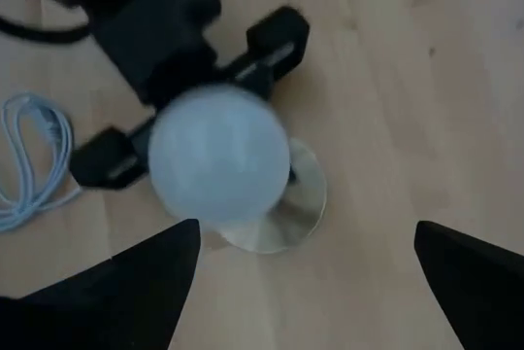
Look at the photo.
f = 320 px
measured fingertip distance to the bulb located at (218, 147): 5.2 centimetres
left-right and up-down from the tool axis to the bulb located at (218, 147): left by 3.5 centimetres, up by 2.0 centimetres
